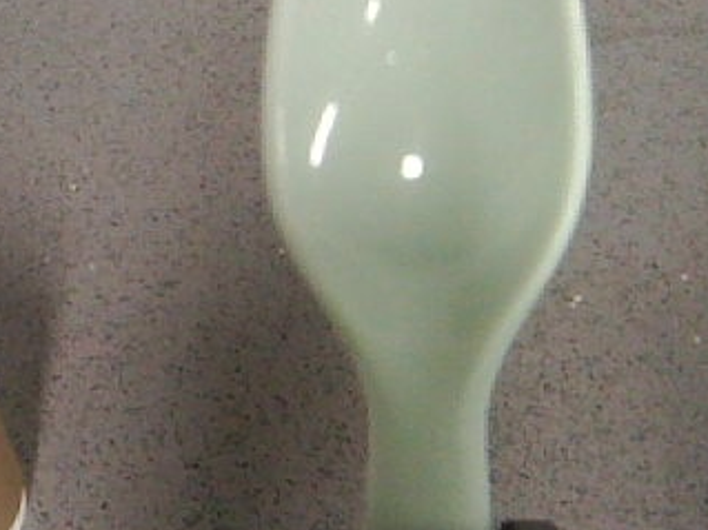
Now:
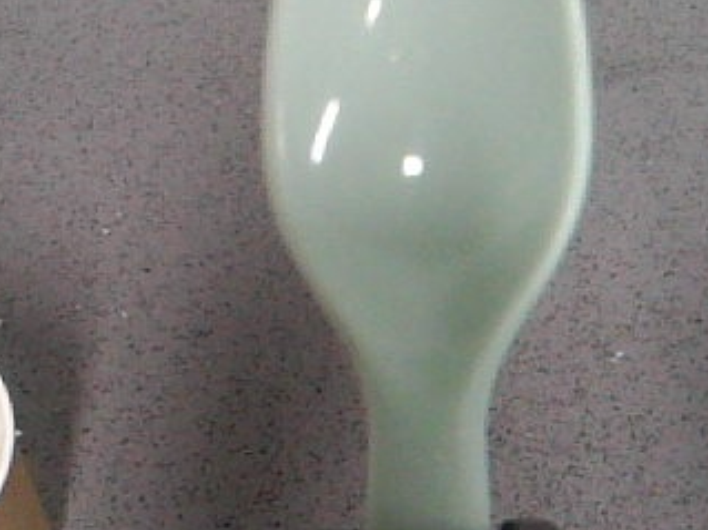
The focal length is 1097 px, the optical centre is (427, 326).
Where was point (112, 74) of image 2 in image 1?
[78, 36]
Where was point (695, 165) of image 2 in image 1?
[652, 117]
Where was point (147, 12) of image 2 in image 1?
out of view
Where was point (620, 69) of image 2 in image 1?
hidden
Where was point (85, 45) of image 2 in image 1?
[51, 8]
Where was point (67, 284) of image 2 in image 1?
[36, 239]
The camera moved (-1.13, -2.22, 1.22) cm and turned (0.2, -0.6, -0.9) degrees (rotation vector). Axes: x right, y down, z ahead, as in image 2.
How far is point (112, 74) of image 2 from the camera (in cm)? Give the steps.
In image 1: (78, 36)
Lens distortion: small
With the camera's turn undone = (78, 36) rotated by (-0.2, 0.6, 0.9) degrees = (95, 36)
Shift in y = 36 - 74 = -38 px
Pixels from centre = 36 - 326 = -290 px
Depth = (focal length * move down - pixels from centre * move ahead) / shift = (1097 * (-2.22) - (-290) * 1.22) / (-38) = (-2435.34 - (-353.8)) / (-38) = -2081.54 / (-38) = 54.8 cm
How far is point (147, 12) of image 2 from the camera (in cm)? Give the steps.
In image 1: out of view, so can't triangulate
Depth ≈ 57.6 cm
